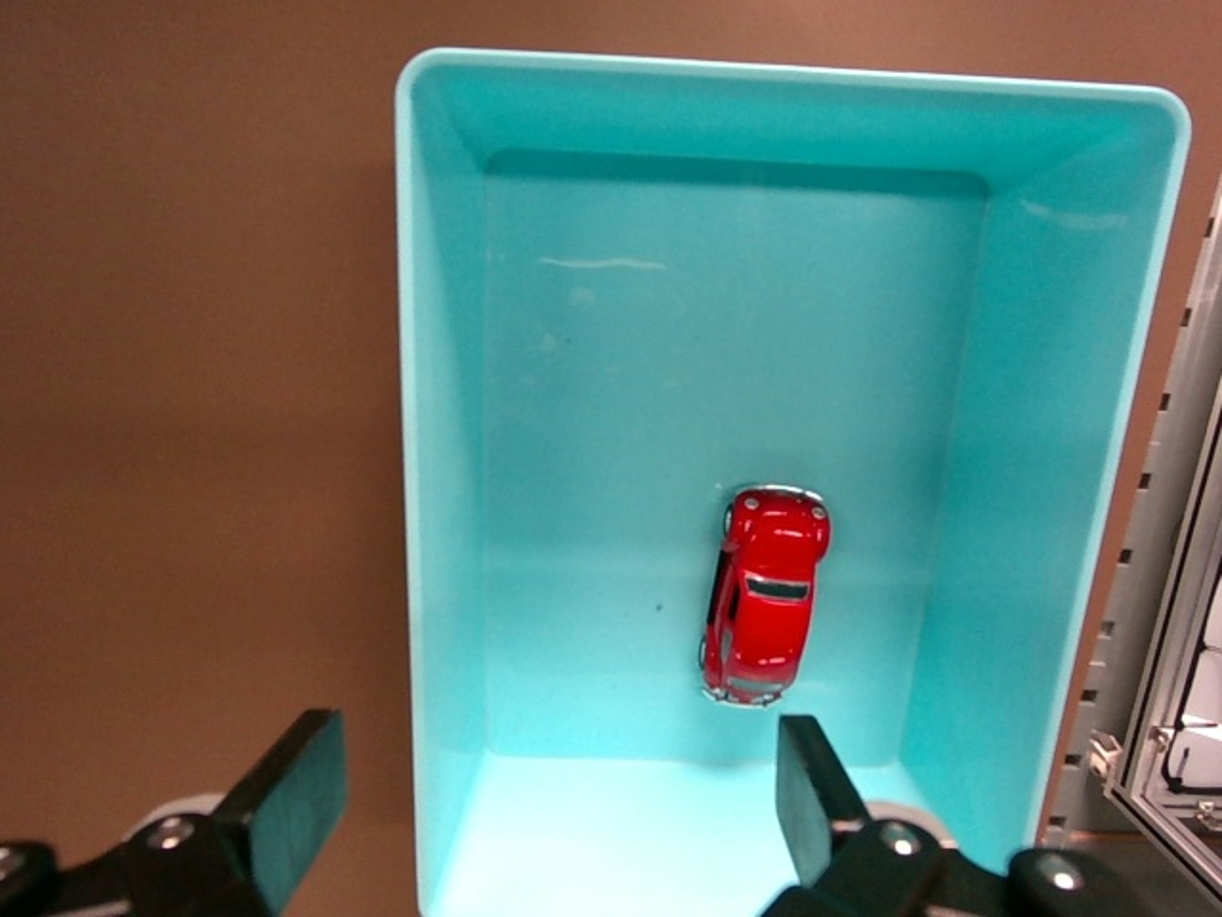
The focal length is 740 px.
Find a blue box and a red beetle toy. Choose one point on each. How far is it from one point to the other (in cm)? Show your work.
Blue box: pixel (694, 281), depth ≈ 33.6 cm
Red beetle toy: pixel (778, 526), depth ≈ 33.1 cm
Difference in the image plane ≈ 11.7 cm
Depth difference = 33.6 − 33.1 = 0.5 cm
Straight-line distance = √(difference in the image plane² + depth difference²) = √(11.7² + 0.5²) = 11.7 cm
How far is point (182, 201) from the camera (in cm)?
32.7
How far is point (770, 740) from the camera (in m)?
0.391
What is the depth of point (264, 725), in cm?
38.8
